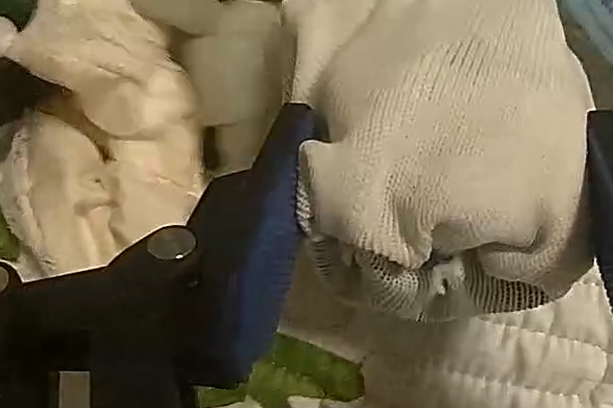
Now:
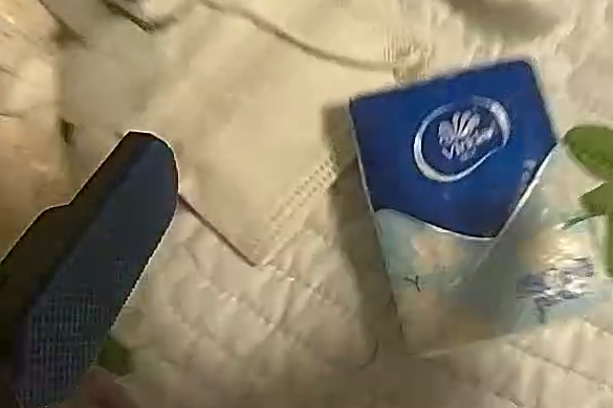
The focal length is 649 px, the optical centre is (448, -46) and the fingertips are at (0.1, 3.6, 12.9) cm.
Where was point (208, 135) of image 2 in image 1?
[392, 68]
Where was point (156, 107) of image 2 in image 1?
[307, 74]
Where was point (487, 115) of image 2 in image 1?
out of view
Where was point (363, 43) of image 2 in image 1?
out of view
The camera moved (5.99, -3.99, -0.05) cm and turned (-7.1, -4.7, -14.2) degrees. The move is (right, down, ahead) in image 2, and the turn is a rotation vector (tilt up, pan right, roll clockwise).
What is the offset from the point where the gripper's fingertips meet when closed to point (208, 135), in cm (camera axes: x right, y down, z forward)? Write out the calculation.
Same point in image 1: (392, 68)
Lens distortion: too large to triangulate
Estimated depth ≈ 17.3 cm
Right of the camera ≈ -6.9 cm
Down from the camera ≈ 5.2 cm
Offset = (right, down, depth) - fingertips = (-6.9, 5.2, 17.3) - (0.1, 3.6, 12.9) = (-7.0, 1.6, 4.4) cm
Would closing now pinch that exact spot? no
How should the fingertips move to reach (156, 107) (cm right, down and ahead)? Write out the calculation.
Same point in image 1: (307, 74)
Lens distortion: too large to triangulate
Estimated depth ≈ 17.6 cm
Right of the camera ≈ -8.7 cm
Down from the camera ≈ 4.6 cm
Offset = (right, down, depth) - fingertips = (-8.7, 4.6, 17.6) - (0.1, 3.6, 12.9) = (-8.8, 1.0, 4.7) cm
Would closing now pinch that exact spot? no
